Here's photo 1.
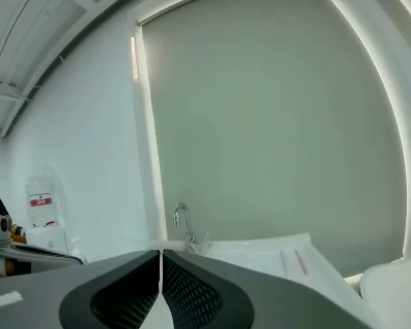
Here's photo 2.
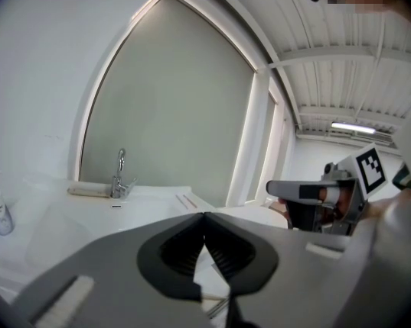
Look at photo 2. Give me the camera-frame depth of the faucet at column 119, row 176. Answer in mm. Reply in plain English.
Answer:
468 mm.
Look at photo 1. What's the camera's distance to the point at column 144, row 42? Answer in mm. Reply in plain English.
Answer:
Close to 1020 mm.
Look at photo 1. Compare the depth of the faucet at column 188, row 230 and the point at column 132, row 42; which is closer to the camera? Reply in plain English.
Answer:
The faucet at column 188, row 230.
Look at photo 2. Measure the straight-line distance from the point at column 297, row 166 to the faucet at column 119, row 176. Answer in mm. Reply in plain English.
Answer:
I'd say 4485 mm.
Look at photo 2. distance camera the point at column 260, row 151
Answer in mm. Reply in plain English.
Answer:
The camera is 1983 mm from the point at column 260, row 151.
